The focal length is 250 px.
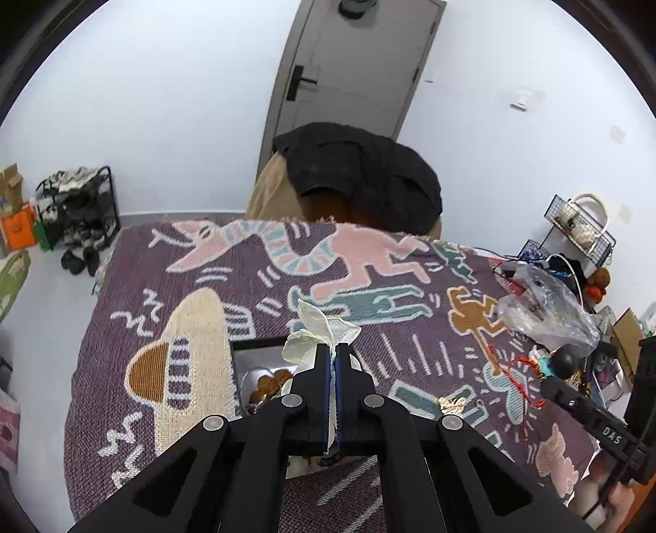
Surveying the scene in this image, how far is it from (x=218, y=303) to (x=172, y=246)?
13.0 cm

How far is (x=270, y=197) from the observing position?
54.2 cm

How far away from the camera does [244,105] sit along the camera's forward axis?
1128 mm

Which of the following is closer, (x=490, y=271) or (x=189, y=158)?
(x=490, y=271)

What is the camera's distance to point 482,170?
94.5 cm

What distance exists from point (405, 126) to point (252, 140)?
3.338 feet

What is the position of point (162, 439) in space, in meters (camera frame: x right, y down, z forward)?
(-0.147, 0.135, 0.153)

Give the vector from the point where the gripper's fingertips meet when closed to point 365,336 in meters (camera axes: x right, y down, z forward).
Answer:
(0.044, 0.029, 0.176)

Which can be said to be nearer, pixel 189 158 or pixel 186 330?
pixel 186 330

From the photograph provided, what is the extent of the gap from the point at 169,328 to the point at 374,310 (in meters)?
0.262

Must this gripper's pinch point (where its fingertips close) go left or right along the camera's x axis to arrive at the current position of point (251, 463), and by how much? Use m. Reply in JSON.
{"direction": "left", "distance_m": 0.020}

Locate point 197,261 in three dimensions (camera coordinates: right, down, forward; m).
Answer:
(-0.186, -0.033, 0.318)

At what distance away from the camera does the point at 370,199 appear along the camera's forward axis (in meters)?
0.619

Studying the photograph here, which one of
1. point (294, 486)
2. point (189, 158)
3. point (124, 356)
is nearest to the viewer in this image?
point (294, 486)

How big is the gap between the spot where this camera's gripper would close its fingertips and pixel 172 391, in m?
0.173

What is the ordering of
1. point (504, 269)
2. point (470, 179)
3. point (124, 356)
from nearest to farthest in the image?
point (124, 356), point (504, 269), point (470, 179)

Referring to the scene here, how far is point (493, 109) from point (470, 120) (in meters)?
0.162

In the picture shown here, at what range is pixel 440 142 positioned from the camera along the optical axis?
1172 mm

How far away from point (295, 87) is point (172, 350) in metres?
1.514

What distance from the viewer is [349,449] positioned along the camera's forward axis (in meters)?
0.068

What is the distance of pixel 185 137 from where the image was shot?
1130 millimetres

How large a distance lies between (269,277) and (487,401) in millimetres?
349

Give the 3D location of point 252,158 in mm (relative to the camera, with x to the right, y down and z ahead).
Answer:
(-489, -797, 1387)

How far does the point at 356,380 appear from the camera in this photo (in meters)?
0.095

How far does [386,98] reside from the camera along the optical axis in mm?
1299

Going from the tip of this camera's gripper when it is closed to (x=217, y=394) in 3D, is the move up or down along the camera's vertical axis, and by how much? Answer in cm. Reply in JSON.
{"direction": "down", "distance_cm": 6.8}

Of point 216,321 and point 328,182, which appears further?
point 328,182
